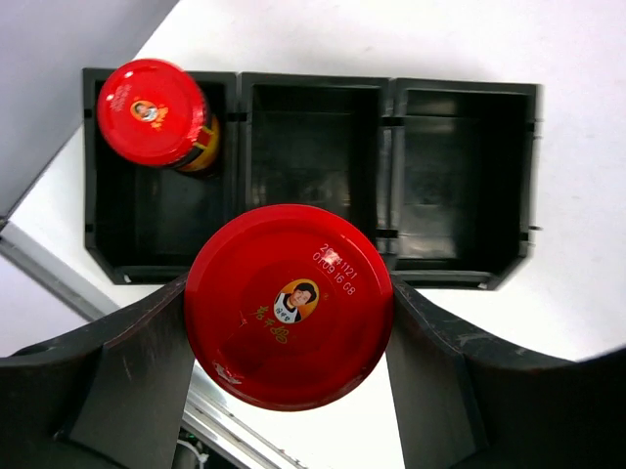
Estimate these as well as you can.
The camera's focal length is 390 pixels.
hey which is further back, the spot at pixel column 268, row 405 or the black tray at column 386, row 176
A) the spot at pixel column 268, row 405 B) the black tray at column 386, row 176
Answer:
B) the black tray at column 386, row 176
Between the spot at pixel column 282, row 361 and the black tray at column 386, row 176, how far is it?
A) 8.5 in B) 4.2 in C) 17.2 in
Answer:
A) 8.5 in
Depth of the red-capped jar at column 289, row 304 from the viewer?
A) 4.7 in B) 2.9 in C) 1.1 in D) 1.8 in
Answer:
A) 4.7 in
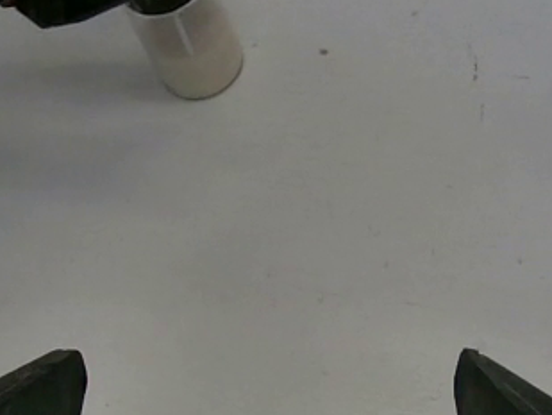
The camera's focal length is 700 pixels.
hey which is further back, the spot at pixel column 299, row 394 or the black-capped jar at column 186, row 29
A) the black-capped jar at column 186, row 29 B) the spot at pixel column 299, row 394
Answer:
A) the black-capped jar at column 186, row 29
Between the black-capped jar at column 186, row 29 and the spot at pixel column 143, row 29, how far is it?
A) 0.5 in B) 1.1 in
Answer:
B) 1.1 in
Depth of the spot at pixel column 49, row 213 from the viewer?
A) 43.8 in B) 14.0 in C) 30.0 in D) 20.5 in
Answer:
D) 20.5 in
